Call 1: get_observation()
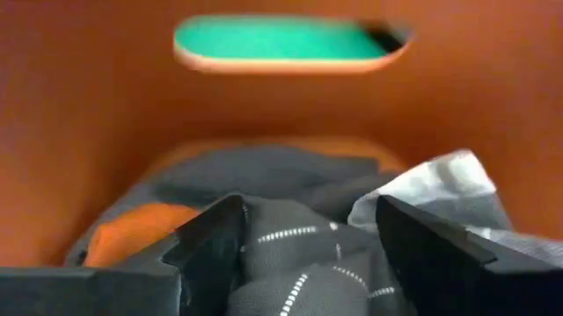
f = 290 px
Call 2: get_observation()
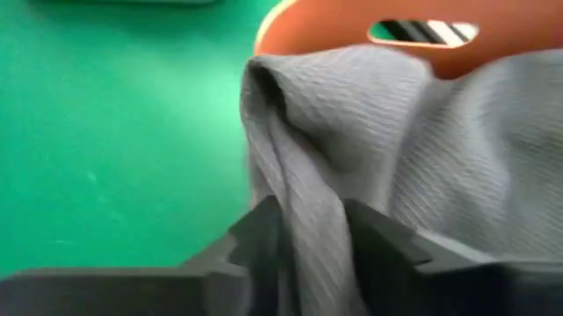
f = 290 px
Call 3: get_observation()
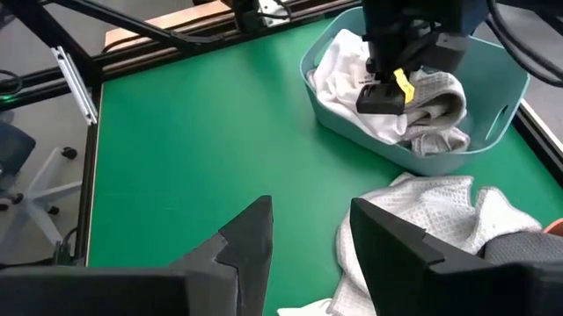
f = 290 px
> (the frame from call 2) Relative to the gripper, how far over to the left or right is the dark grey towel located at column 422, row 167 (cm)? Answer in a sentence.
To line the gripper up with the dark grey towel located at column 422, row 167, it needs to move 4.6 centimeters right.
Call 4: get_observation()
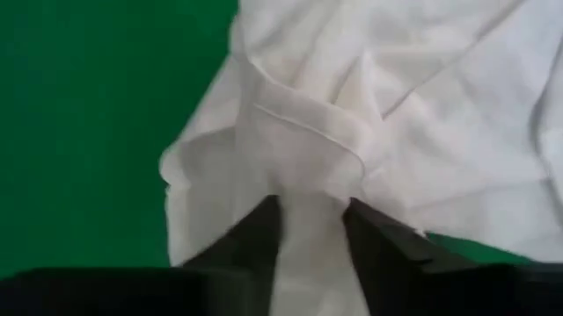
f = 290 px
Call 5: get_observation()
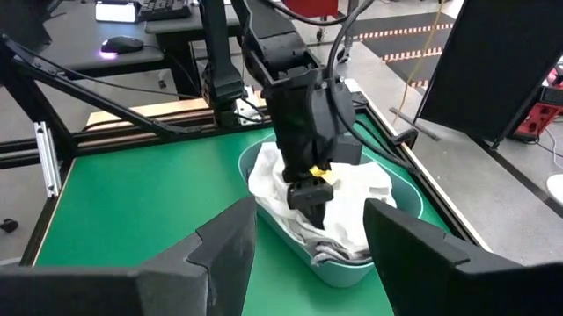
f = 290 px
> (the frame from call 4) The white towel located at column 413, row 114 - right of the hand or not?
Yes
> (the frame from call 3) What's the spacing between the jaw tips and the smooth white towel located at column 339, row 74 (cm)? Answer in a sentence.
Distance from the claw tips to the smooth white towel located at column 339, row 74 is estimated at 35.6 centimeters.
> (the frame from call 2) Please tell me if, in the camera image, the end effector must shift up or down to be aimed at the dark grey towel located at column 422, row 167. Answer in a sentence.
To point right at the dark grey towel located at column 422, row 167, the image-frame shift for the gripper is up.
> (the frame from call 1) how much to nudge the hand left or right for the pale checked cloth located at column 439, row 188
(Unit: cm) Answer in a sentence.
Lining my fingers up with the pale checked cloth located at column 439, row 188 takes a sideways move of 4.7 centimeters right.
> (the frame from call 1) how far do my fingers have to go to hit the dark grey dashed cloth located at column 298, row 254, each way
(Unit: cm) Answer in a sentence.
The arm brings its fingertips to the dark grey dashed cloth located at column 298, row 254 by translating the gripper 0.6 centimeters left, 0.2 centimeters down and 2.5 centimeters back.
